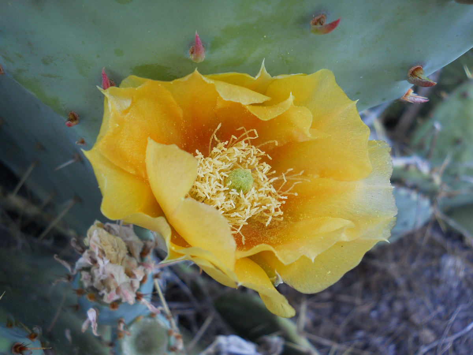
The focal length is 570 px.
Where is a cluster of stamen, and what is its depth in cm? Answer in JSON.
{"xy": [243, 165], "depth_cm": 15.9}
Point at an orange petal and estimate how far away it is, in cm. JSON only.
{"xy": [187, 210], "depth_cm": 12.0}
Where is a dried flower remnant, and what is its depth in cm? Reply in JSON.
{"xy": [111, 265], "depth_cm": 14.2}
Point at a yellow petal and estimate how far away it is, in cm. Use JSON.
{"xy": [322, 265], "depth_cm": 13.6}
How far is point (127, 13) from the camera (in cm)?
12.2
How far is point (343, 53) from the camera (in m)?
0.14
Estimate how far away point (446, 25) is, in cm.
14.0
